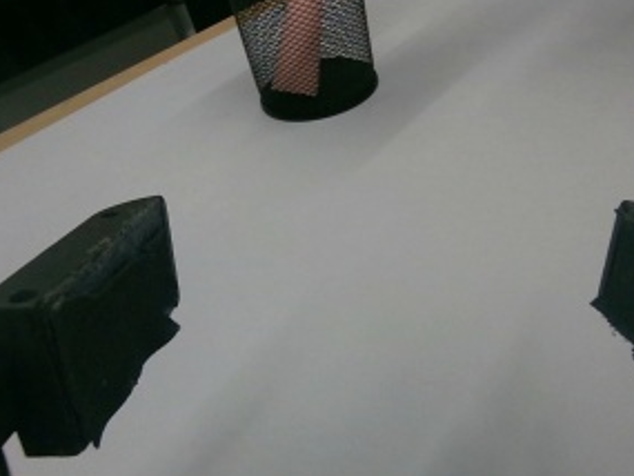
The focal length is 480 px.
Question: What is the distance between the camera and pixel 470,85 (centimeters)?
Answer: 30.6

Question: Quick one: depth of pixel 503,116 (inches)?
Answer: 10.7

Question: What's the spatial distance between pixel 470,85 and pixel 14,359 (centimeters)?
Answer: 30.0

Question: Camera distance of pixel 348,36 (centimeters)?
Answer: 29.2

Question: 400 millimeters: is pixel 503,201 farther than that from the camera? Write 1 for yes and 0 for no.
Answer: 0

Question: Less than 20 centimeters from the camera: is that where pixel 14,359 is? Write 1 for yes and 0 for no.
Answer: 1

